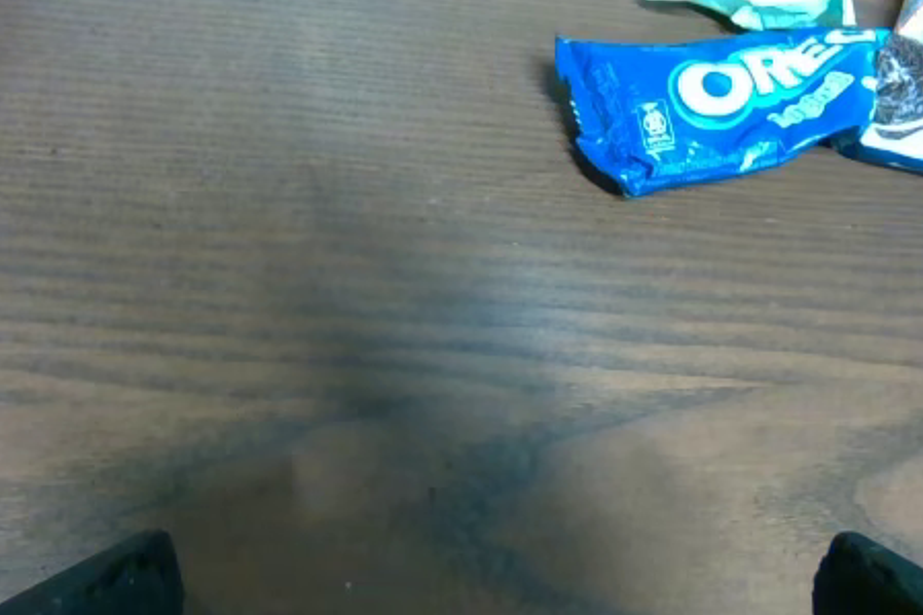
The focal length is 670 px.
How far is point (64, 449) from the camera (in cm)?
16.3
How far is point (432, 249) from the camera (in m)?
0.205
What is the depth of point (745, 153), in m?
0.221
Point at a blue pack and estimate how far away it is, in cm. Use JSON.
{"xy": [702, 112], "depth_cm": 21.6}
